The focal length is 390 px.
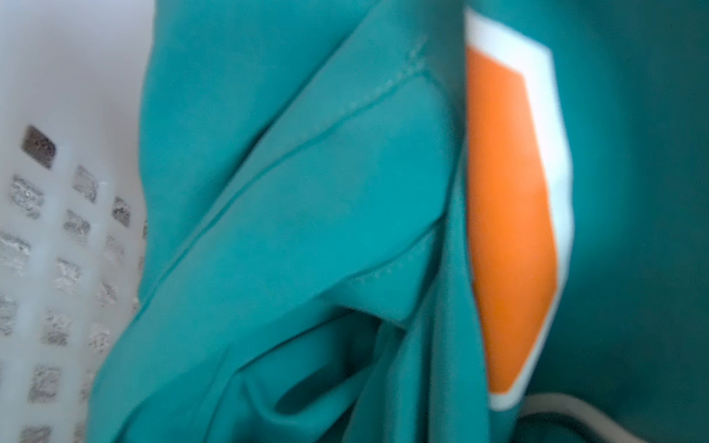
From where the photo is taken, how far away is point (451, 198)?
0.073m

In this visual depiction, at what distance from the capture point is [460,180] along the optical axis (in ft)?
0.235

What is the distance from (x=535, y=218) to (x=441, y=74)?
0.029 metres

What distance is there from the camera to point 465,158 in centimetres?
7.1

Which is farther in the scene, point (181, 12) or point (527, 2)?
point (181, 12)

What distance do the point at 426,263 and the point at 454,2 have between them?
0.143 feet

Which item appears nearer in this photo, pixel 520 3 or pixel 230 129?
pixel 520 3

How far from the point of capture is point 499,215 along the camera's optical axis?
0.227 feet

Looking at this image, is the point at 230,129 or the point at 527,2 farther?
the point at 230,129

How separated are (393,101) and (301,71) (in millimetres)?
21

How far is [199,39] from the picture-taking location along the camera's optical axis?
80 millimetres

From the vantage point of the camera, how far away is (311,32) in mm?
79

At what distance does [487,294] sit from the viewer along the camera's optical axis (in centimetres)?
7.3

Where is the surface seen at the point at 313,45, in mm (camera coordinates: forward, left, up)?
(79, 8, 31)

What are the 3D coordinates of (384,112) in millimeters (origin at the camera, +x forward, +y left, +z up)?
(72, -6, 18)

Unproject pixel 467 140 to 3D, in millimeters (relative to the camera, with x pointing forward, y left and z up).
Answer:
(69, -20, 13)

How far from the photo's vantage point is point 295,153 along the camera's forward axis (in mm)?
76

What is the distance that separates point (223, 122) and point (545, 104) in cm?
6.0

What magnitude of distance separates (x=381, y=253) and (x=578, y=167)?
0.039 metres

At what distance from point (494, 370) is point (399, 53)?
6.0 cm

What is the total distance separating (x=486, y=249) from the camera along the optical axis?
0.071 meters
